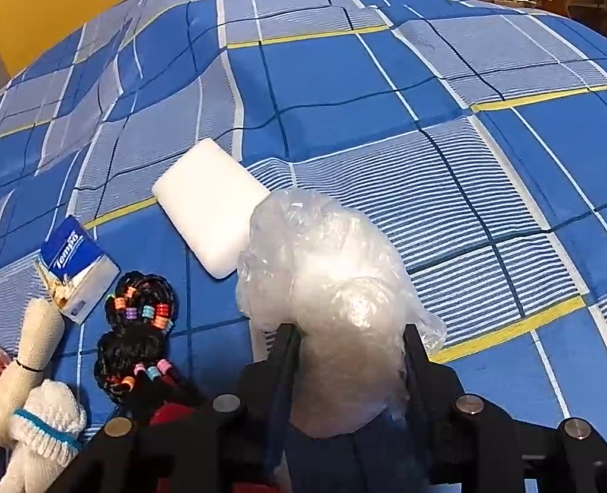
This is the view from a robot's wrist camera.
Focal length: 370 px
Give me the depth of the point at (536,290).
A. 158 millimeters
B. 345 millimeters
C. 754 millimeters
A.
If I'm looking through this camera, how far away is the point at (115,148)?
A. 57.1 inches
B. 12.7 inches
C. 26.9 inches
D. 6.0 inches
B.
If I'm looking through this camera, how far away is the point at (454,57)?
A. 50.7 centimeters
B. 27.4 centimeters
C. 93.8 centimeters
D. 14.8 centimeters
B.
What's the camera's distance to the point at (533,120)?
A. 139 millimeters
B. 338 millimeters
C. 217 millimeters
C.
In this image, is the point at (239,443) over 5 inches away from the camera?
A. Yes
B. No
B.
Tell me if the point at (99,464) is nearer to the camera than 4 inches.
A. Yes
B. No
A.
